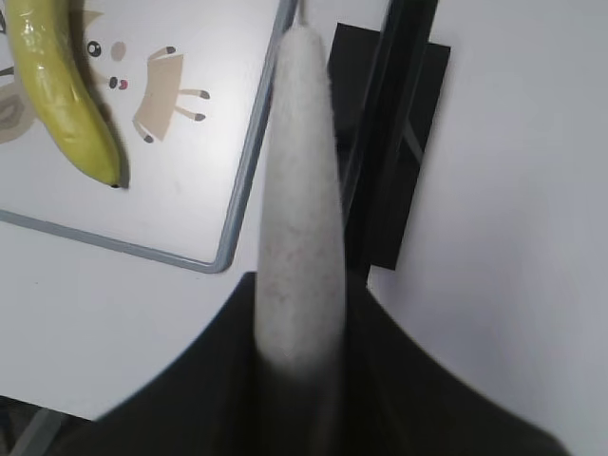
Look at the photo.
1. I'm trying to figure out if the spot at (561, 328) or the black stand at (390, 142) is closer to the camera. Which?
The black stand at (390, 142) is closest.
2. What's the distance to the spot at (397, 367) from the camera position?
Close to 0.08 metres.
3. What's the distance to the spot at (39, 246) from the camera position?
0.34 metres or so.
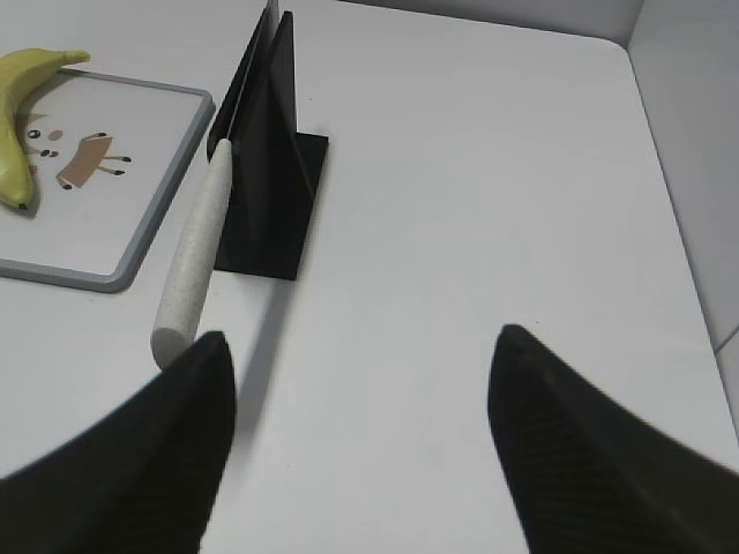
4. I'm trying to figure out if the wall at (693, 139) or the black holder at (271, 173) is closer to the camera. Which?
The black holder is closest.
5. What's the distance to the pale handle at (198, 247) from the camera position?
Close to 0.28 metres.
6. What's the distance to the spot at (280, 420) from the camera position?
0.35 metres or so.
